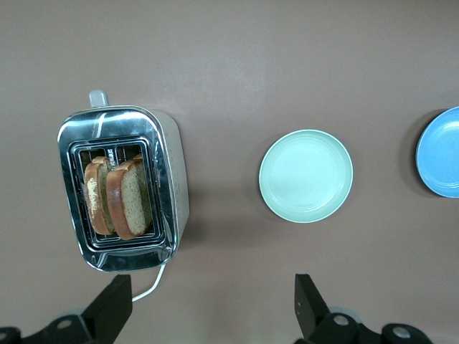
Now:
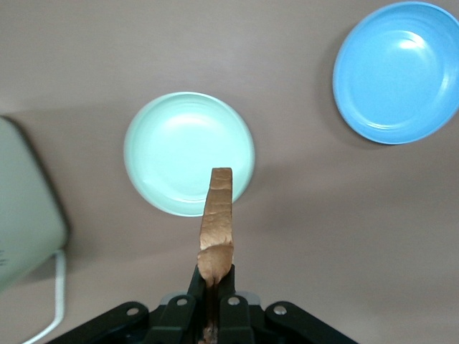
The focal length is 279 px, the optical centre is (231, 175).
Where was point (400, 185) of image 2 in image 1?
[440, 226]
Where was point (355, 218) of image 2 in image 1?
[404, 245]
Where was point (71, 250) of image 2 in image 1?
[183, 232]
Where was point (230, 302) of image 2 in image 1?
on the gripper
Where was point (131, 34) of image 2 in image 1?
[285, 79]
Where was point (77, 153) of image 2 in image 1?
[215, 155]
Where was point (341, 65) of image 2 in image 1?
[424, 136]
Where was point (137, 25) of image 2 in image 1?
[291, 74]
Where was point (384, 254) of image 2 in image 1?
[418, 276]
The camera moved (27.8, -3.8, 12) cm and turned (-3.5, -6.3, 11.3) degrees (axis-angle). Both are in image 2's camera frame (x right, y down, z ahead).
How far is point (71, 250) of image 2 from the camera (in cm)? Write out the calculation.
In image 1: (183, 232)
Lens distortion: small
Without the rotation = (183, 232) rotated by (3.5, 6.3, -11.3) degrees = (224, 219)
Shift in x = 224 - 71 = 153 px
Pixels from centre = 224 - 231 = -7 px
Depth = (focal length · move right - pixels from centre · move ahead) / shift = (279 · 27.8 - (-7) · 12) / 153 = (7756.2 - (-84)) / 153 = 7840.2 / 153 = 51.2 cm
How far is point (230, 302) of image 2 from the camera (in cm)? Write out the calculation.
In image 1: it moves with the camera, so can't triangulate
Depth by eye ≈ 11.6 cm
